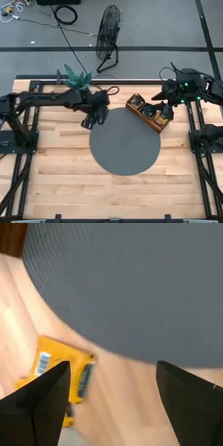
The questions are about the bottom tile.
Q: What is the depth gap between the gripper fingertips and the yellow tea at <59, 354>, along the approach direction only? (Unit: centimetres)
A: Close to 11.9 cm.
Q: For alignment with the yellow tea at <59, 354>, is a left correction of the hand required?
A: Yes.
